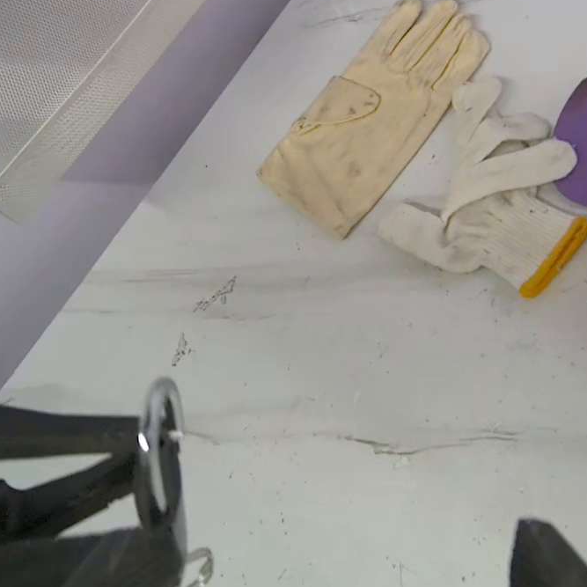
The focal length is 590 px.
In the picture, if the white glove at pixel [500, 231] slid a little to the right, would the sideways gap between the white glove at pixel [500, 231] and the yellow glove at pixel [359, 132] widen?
yes

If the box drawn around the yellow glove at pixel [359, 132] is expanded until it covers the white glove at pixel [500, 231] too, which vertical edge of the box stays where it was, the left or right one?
left

